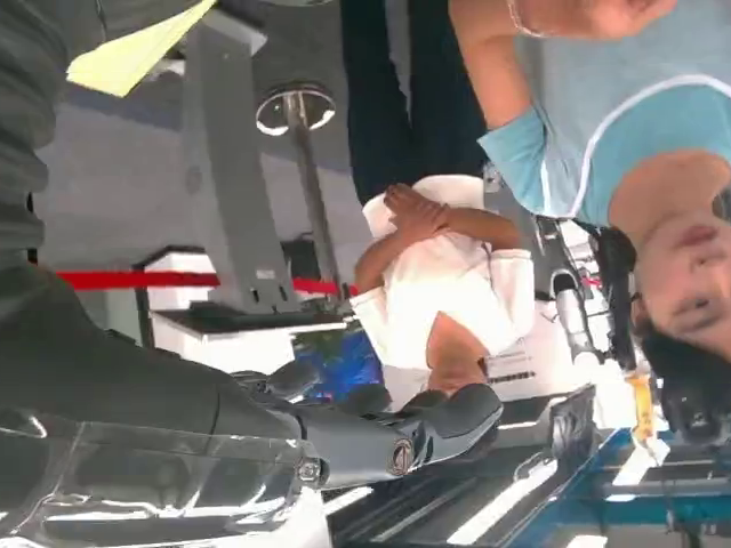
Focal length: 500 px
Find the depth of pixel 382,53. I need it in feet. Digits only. 4.4
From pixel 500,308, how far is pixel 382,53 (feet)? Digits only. 2.6
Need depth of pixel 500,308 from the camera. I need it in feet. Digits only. 3.4
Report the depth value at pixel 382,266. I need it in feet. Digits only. 3.5
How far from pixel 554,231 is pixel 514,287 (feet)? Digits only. 3.2
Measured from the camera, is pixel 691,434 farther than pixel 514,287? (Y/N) Y
